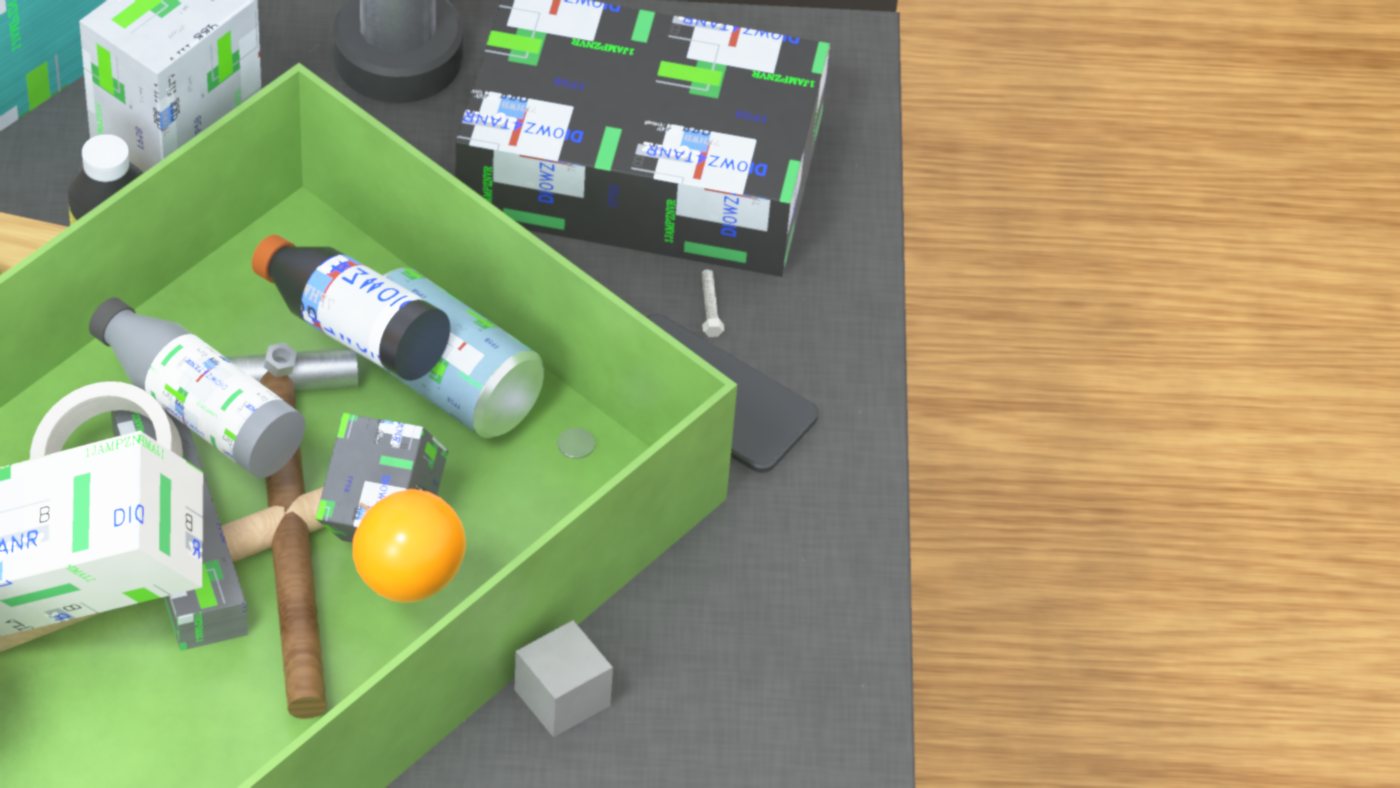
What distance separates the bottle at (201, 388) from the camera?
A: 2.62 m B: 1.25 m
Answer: A
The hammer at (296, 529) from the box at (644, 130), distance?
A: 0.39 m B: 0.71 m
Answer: A
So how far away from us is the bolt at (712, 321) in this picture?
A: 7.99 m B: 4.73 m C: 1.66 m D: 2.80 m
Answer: D
